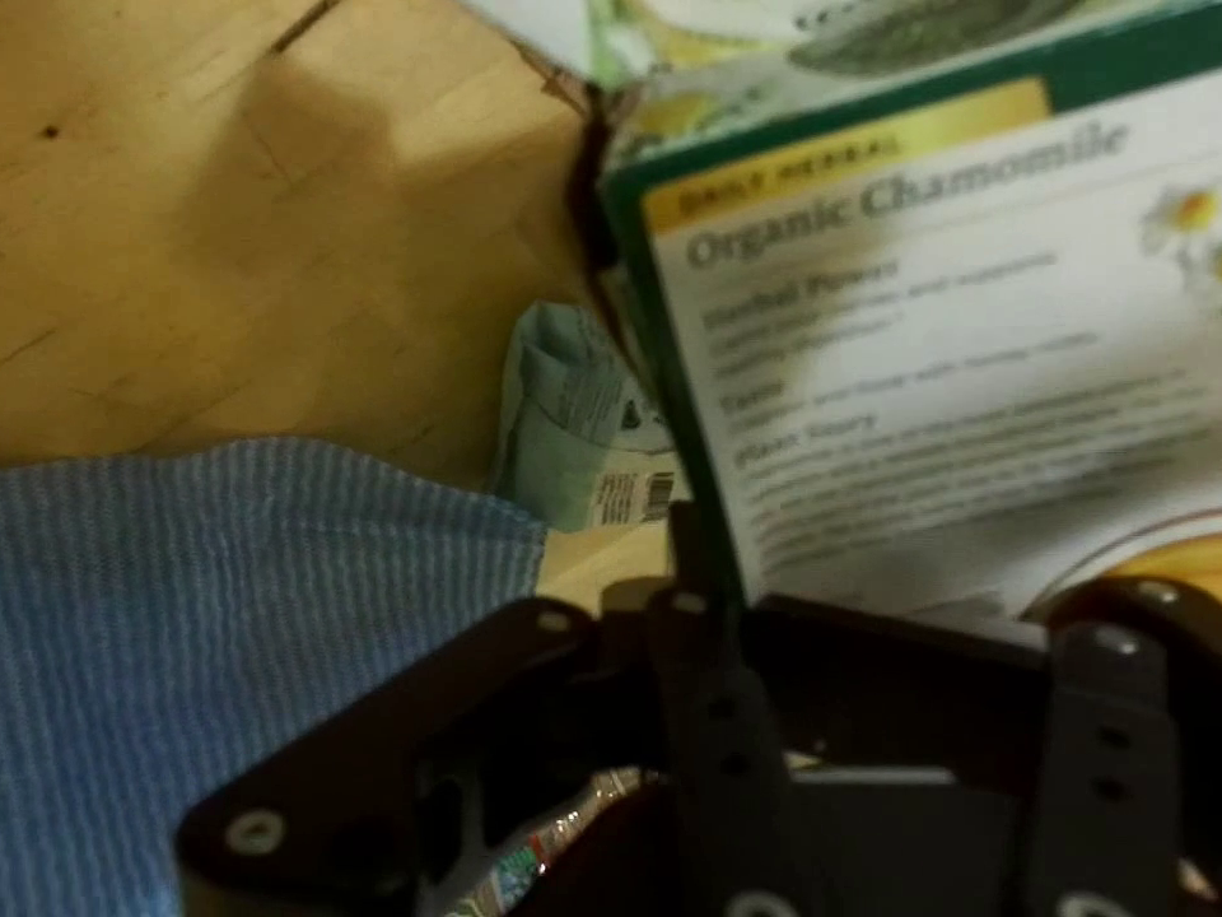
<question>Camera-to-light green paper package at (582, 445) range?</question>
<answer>That's 0.294 metres.</answer>
